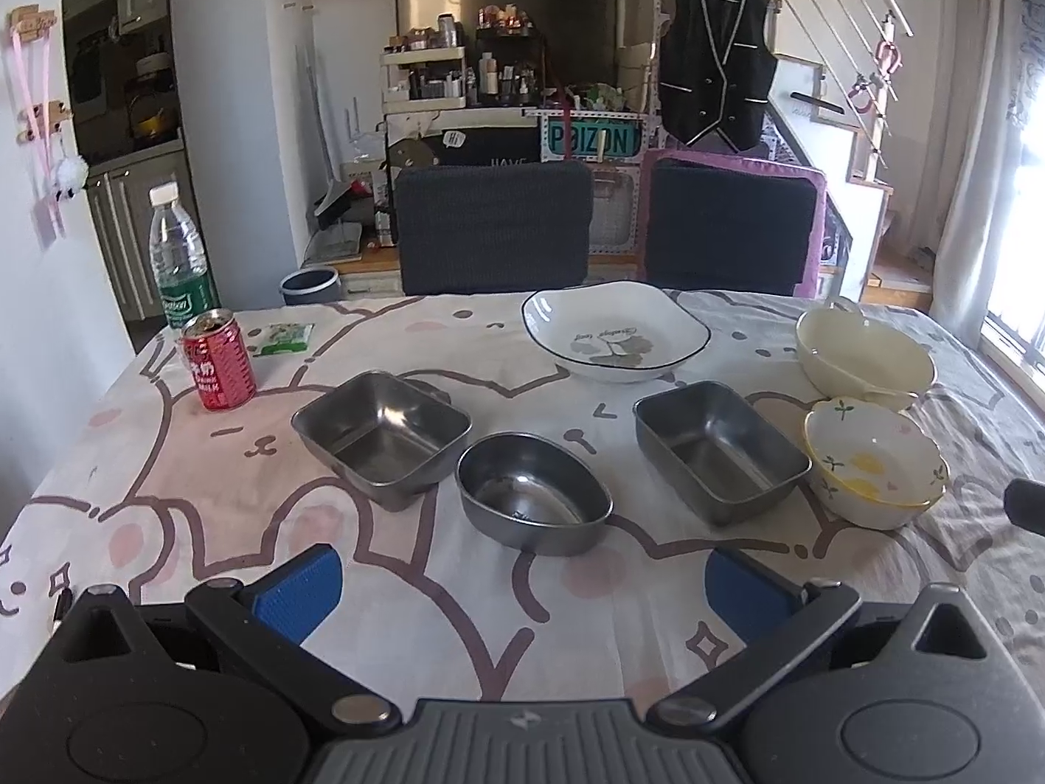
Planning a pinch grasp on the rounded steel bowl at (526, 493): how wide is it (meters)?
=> My estimate is 0.115 meters.
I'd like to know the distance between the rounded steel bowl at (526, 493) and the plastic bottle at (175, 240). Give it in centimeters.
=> They're about 46.6 centimeters apart.
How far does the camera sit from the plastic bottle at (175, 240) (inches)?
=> Around 19.5 inches.
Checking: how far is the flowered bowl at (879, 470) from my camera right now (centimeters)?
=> Approximately 43.9 centimeters.
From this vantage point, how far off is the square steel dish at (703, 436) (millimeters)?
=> 494 millimeters from the camera.
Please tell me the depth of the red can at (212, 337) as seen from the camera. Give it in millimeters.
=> It's 487 millimeters away.
